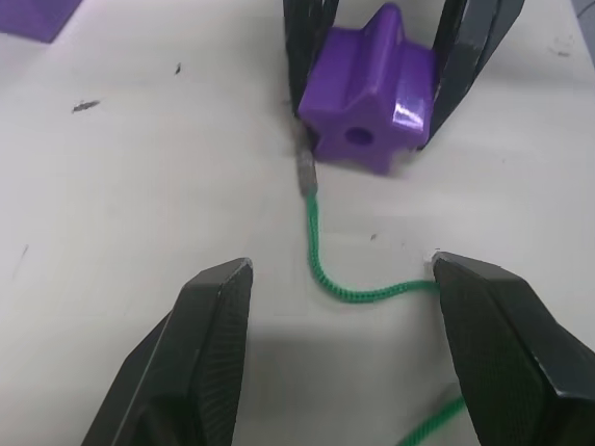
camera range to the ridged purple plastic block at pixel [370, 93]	0.09 m
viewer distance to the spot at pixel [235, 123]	0.13 m
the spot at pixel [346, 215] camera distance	0.11 m
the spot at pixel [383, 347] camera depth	0.10 m
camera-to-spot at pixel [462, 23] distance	0.10 m
